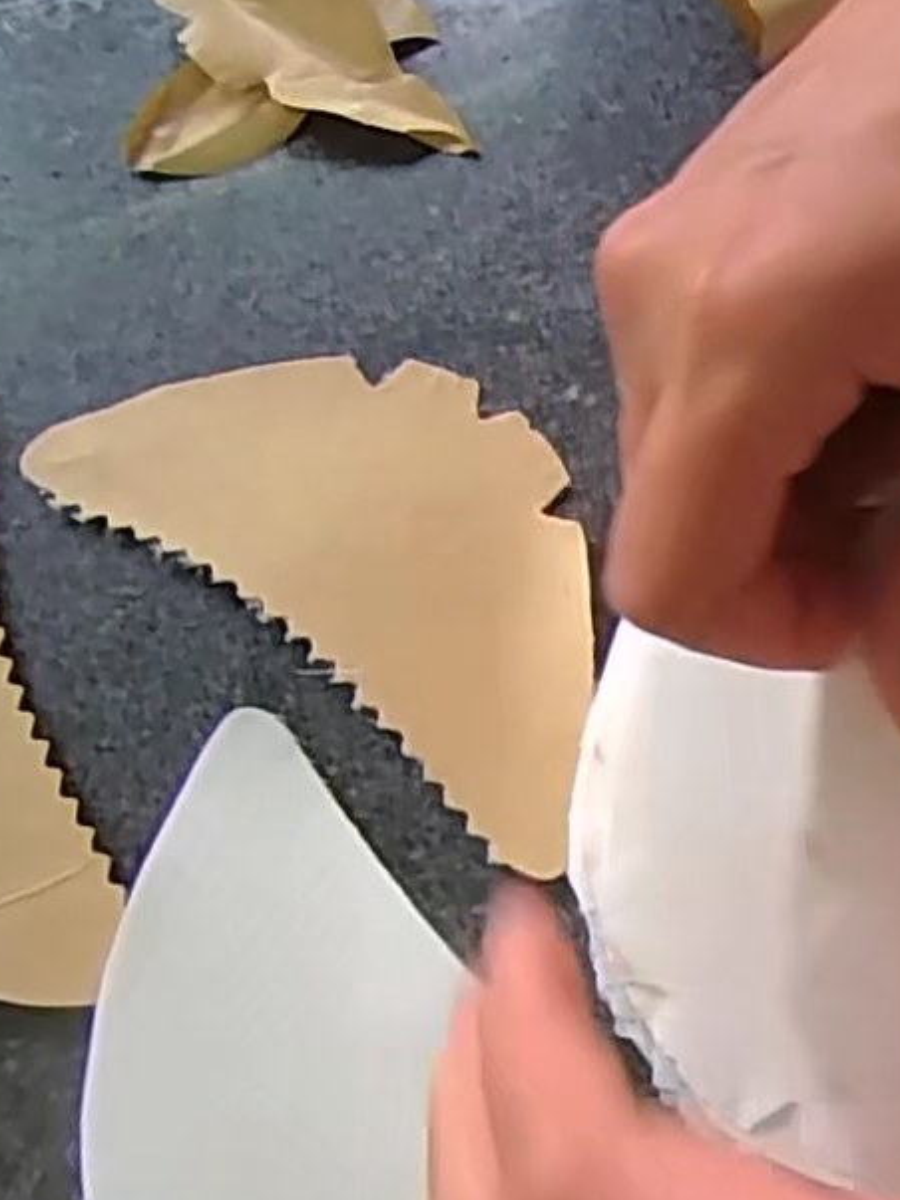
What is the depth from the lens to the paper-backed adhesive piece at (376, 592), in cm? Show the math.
Edges: (31, 440), (564, 872)
True size across the view ~ 15.2 cm
Size in pixels = sqrt((564 - 31)**2 + (872 - 440)**2) = 686 px
Focal length ~ 1320 px
Distance from the camera = focal length * true size / size in pixels = 1320 * 15.2 / 686 = 29.2 cm
